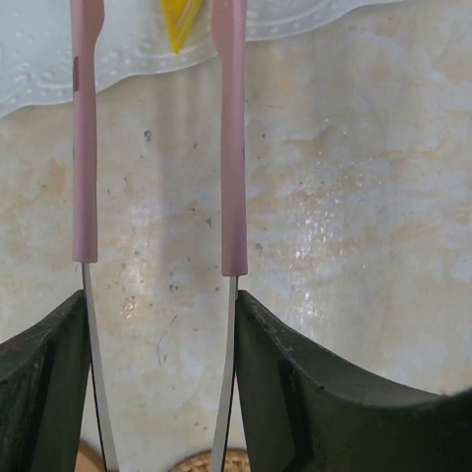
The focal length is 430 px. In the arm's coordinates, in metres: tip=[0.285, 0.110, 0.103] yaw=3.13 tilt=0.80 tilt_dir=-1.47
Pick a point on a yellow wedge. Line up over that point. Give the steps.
Yellow wedge: at (181, 20)
Going straight down, the gripper lands at: (185, 265)
Offset right in the image ~ 0.001 m
Offset up in the image ~ 0.117 m
Image right, in the arm's axes = (cos(yaw), sin(yaw)) = (cos(3.13), sin(3.13)) = (-1.000, 0.012)
Image up, in the arm's axes = (-sin(yaw), cos(yaw)) = (-0.012, -1.000)
Move = offset right * image right + offset up * image up = 0.001 * (-1.000, 0.012) + 0.117 * (-0.012, -1.000) = (-0.002, -0.117) m
Goal = tip + move = (0.285, 0.110) + (-0.002, -0.117) = (0.283, -0.007) m
Length of the move = sqrt((-0.002)**2 + (-0.117)**2) = 0.117 m
Lined up before moving (within 0.02 m)? 0.117 >= 0.02, so no
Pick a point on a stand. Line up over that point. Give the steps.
Stand: at (14, 59)
Going straight down, the gripper lands at: (185, 265)
Offset right in the image ~ -0.089 m
Offset up in the image ~ 0.108 m
Image right, in the arm's axes = (cos(yaw), sin(yaw)) = (cos(3.13), sin(3.13)) = (-1.000, 0.012)
Image up, in the arm's axes = (-sin(yaw), cos(yaw)) = (-0.012, -1.000)
Move = offset right * image right + offset up * image up = -0.089 * (-1.000, 0.012) + 0.108 * (-0.012, -1.000) = (0.088, -0.109) m
Goal = tip + move = (0.285, 0.110) + (0.088, -0.109) = (0.373, 0.001) m
Length of the move = sqrt(0.088**2 + (-0.109)**2) = 0.140 m
Lined up before moving (within 0.02 m)? 0.140 >= 0.02, so no
